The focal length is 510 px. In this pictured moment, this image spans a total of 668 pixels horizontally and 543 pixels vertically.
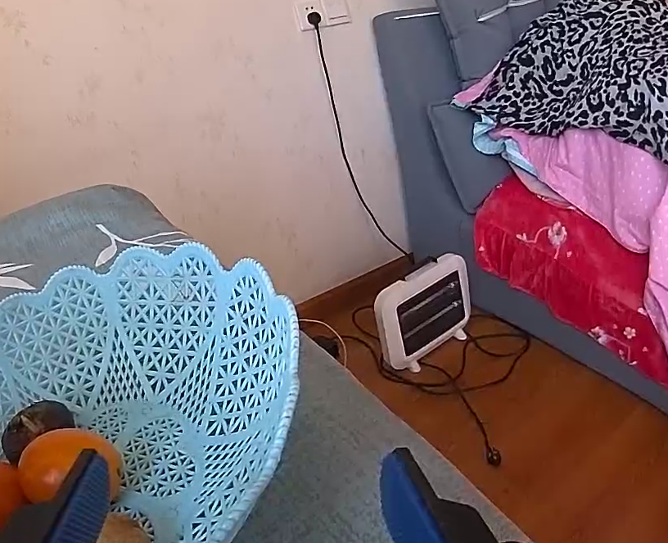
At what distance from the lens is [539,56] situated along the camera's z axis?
4.039 feet

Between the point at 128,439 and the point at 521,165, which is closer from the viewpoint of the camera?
the point at 128,439

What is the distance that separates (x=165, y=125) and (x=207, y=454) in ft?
3.708

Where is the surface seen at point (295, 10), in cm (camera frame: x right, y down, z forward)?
(-7.5, -72.5, 126.2)

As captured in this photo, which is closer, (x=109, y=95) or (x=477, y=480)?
(x=477, y=480)

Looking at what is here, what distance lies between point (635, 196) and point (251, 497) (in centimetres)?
107.1

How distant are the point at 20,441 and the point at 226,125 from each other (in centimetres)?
117.5

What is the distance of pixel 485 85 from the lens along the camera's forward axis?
1.309 m

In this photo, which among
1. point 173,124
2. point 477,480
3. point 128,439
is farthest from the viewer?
point 173,124

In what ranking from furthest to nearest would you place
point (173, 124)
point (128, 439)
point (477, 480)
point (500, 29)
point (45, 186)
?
1. point (500, 29)
2. point (173, 124)
3. point (45, 186)
4. point (477, 480)
5. point (128, 439)

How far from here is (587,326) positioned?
1118mm

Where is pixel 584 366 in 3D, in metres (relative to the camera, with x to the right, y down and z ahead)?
(0.676, 0.227, 1.205)

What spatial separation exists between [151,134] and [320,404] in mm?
1112

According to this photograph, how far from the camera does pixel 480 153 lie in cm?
132.9

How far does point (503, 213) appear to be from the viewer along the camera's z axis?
1292mm

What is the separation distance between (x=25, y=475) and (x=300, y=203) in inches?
52.02

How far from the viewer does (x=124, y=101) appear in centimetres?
109.5

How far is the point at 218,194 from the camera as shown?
4.267 feet

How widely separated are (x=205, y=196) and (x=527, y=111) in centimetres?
87.5

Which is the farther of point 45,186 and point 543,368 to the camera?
point 543,368

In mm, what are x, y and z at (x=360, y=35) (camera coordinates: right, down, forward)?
(103, -701, 1389)

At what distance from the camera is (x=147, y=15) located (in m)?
1.058

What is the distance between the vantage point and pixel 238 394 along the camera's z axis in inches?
7.83
